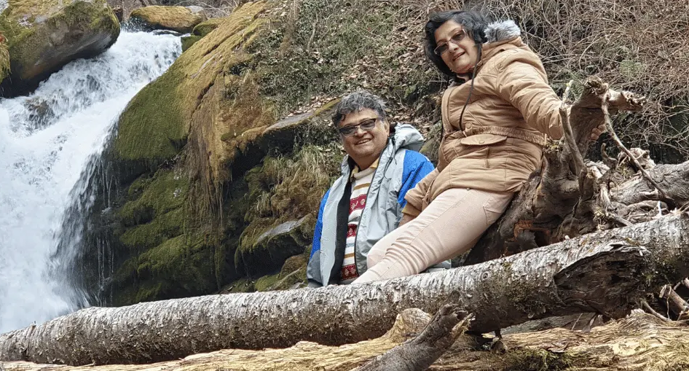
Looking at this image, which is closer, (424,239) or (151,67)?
(424,239)

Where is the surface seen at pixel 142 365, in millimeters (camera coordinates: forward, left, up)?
(2573, 677, -604)

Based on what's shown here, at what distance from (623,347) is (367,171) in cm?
249

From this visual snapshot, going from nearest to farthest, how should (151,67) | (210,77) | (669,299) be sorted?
(669,299)
(210,77)
(151,67)

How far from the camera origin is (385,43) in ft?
30.6

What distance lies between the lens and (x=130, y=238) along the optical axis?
981cm

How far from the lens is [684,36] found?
6136mm

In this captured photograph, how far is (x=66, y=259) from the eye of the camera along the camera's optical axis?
10363mm

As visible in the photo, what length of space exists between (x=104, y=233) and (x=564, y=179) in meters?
8.11

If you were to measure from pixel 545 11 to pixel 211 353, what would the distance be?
6369 millimetres

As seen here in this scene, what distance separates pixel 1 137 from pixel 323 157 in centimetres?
638

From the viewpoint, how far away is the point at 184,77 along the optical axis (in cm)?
1034

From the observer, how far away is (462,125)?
3.83 m

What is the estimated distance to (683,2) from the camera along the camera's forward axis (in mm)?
6350

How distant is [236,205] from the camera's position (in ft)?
28.7

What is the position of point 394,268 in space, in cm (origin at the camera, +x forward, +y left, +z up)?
(342, -23, -38)

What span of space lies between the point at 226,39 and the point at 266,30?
825 mm

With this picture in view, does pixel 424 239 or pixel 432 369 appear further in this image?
pixel 424 239

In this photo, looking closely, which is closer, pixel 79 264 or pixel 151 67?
pixel 79 264

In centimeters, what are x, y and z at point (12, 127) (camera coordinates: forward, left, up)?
(1232, 527, 91)

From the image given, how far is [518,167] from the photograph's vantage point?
3650 mm

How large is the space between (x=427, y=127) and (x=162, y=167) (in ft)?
12.6

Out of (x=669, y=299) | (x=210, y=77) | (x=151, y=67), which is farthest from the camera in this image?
(x=151, y=67)
